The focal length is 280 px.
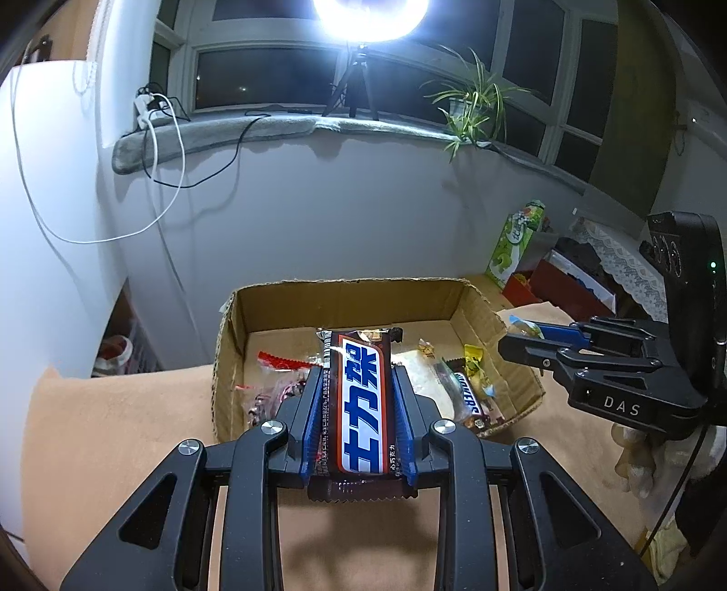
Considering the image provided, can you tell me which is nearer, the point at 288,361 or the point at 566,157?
the point at 288,361

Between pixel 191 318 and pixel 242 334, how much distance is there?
1.703 ft

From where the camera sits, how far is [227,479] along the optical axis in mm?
65

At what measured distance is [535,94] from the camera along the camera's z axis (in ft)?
3.935

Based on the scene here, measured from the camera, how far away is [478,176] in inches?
26.51

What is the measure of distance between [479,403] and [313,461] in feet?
0.659

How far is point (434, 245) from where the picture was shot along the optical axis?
786mm

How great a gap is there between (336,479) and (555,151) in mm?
2377

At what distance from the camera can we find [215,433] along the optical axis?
0.464 feet

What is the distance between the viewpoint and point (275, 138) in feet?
1.523

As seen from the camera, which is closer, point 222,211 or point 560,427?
point 560,427

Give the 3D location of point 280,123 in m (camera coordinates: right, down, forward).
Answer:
(-0.150, -0.345, 0.445)

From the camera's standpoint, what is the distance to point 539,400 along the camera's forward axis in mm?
191

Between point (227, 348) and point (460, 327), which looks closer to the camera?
point (227, 348)

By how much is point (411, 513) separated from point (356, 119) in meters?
0.653

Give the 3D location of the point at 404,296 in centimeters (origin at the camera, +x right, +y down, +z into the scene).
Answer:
(5.0, -0.6, 30.2)

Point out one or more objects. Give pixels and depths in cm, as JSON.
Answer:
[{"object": "open cardboard box", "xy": [346, 296], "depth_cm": 28.4}, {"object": "green carton", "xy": [516, 241], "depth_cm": 80.2}, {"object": "plant", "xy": [473, 109], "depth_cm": 49.8}, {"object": "white wall", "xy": [341, 205], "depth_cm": 61.1}]

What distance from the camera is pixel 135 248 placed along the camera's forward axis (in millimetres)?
484
